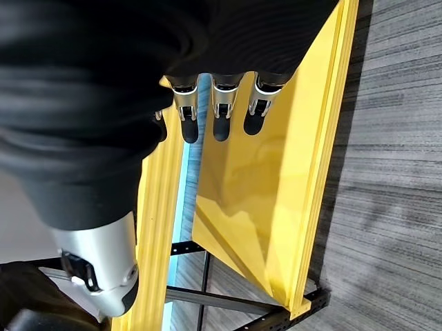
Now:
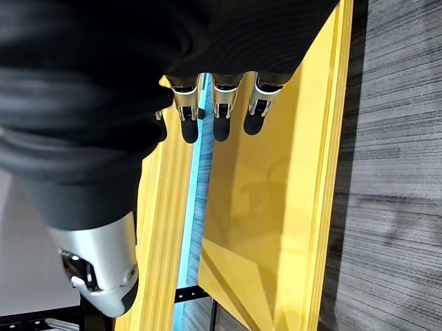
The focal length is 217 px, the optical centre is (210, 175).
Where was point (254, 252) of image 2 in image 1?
[249, 204]
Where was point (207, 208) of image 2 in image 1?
[202, 166]
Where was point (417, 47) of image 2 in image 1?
out of view
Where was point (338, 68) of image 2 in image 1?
[350, 1]
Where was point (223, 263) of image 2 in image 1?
[217, 218]
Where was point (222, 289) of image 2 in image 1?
[217, 242]
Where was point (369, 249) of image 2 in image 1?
[362, 199]
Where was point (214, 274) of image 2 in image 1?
[208, 229]
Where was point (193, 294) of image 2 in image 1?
[187, 248]
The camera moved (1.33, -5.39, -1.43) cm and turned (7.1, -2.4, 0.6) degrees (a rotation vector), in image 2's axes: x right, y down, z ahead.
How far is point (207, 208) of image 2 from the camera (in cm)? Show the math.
Match in image 1: (202, 166)
Lens distortion: small
Without the rotation = (202, 166) rotated by (-7.1, 2.4, -0.6) degrees = (211, 193)
Shift in y = 193 - 208 = -15 px
Pixels from centre = 193 - 175 = 18 px
Depth = (focal length · move down - pixels from centre · move ahead) / shift = (217 · (-5.39) - 18 · (-1.43)) / (-15) = (-1169.63 - (-25.74)) / (-15) = -1143.89 / (-15) = 76.3 cm
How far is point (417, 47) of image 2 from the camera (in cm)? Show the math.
Match in image 1: out of view, so can't triangulate
Estimated depth ≈ 42.7 cm
